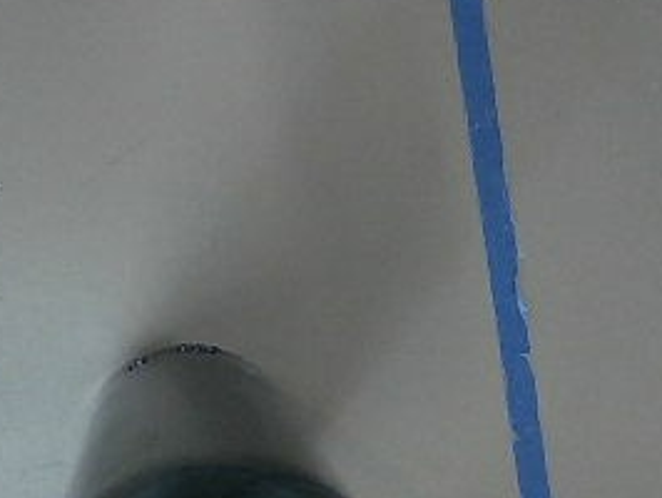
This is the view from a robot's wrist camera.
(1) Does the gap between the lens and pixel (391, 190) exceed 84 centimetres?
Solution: no
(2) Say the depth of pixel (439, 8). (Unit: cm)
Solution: 35.8 centimetres
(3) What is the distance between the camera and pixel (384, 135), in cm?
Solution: 35.9 centimetres
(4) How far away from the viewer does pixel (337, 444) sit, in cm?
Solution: 36.7 centimetres
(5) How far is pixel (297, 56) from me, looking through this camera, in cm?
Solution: 35.2 centimetres
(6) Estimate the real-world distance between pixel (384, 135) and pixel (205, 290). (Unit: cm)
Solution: 7.2 centimetres
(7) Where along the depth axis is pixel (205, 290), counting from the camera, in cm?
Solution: 35.5 centimetres
